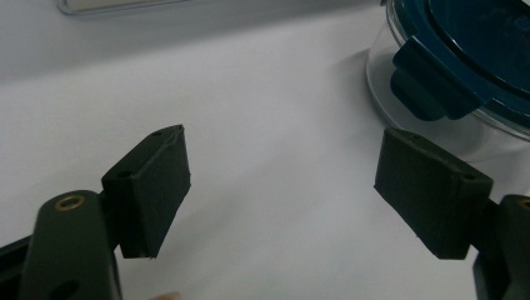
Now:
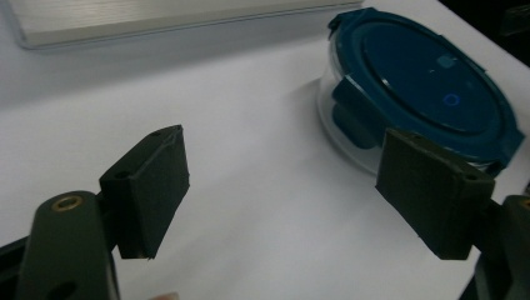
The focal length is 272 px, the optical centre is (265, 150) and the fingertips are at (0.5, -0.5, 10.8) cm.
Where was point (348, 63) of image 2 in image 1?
[413, 22]
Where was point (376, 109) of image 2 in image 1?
[447, 72]
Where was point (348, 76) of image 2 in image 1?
[414, 37]
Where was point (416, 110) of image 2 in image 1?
[491, 74]
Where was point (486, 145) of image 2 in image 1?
out of view
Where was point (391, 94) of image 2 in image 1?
[462, 56]
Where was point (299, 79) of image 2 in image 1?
[345, 49]
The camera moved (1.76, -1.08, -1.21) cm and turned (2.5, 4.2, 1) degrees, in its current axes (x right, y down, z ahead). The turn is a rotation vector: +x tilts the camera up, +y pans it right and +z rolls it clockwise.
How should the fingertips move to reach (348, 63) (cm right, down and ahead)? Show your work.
Match in image 1: (413, 22)
Lens distortion: small
Without the rotation = (413, 22) rotated by (-2.5, -4.2, -1) degrees = (384, 38)
Shift in x = 384 − 348 = 36 px
Pixels from centre = 384 − 265 = 119 px
Depth = (focal length × move right − pixels from centre × move ahead) ÷ shift = (272 × 1.76 − 119 × (-1.21)) ÷ 36 = (478.72 − (-143.99)) ÷ 36 = 622.71 ÷ 36 = 17.3 cm
Right of the camera = (x − centre x) × depth ÷ focal length = (348 − 265) × 17.3 ÷ 272 = 5.3 cm
Down from the camera = (y − centre y) × depth ÷ focal length = (63 − 150) × 17.3 ÷ 272 = -5.5 cm
From the fingertips = (right, down, depth) − fingertips = (5.3, -5.5, 17.3) − (0.5, -0.5, 10.8) = (4.8, -5.0, 6.5) cm
Would closing now pinch that exact spot? no
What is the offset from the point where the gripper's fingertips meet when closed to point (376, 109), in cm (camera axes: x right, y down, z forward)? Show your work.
Match in image 1: (447, 72)
Lens distortion: small
Without the rotation = (447, 72) rotated by (-2.5, -4.2, -1) degrees = (416, 85)
Shift in x = 416 − 376 = 40 px
Pixels from centre = 416 − 265 = 151 px
Depth = (focal length × move right − pixels from centre × move ahead) ÷ shift = (272 × 1.76 − 151 × (-1.21)) ÷ 40 = (478.72 − (-182.71)) ÷ 40 = 661.43 ÷ 40 = 16.5 cm
Right of the camera = (x − centre x) × depth ÷ focal length = (376 − 265) × 16.5 ÷ 272 = 6.7 cm
Down from the camera = (y − centre y) × depth ÷ focal length = (109 − 150) × 16.5 ÷ 272 = -2.5 cm
From the fingertips = (right, down, depth) − fingertips = (6.7, -2.5, 16.5) − (0.5, -0.5, 10.8) = (6.2, -2.0, 5.7) cm
Would closing now pinch that exact spot? no
